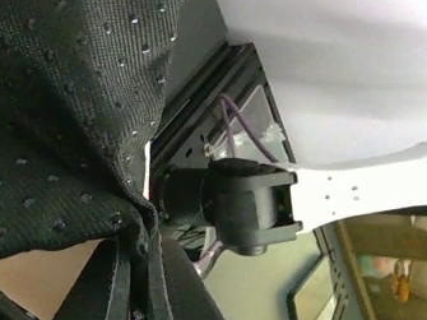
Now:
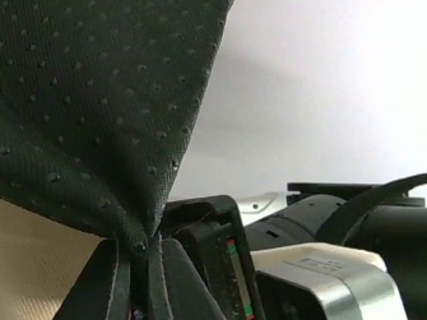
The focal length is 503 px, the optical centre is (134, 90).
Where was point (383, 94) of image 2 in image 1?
out of view
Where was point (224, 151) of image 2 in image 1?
[393, 88]
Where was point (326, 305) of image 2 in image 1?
out of view
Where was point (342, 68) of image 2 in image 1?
out of view
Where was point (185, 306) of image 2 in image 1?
on the gripper
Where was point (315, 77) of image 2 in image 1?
out of view
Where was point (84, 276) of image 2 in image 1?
on the gripper
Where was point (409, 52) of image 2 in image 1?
out of view
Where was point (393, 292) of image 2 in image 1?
out of view
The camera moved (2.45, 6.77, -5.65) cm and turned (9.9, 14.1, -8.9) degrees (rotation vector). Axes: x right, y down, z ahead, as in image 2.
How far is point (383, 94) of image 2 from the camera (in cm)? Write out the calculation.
Match in image 1: out of view, so can't triangulate
Depth ~ 68.3 cm
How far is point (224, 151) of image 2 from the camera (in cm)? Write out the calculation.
Match in image 1: (393, 88)
Lens distortion: small
Without the rotation = (393, 88) rotated by (-9.9, -14.1, 8.9) degrees = (246, 201)
Shift in y = 201 - 151 = 50 px
Pixels from centre = 201 - 90 = 111 px
Depth = (focal length * move down - pixels from centre * move ahead) / shift = (503 * 6.77 - 111 * (-5.65)) / 50 = (3405.31 - (-627.15)) / 50 = 4032.46 / 50 = 80.6 cm
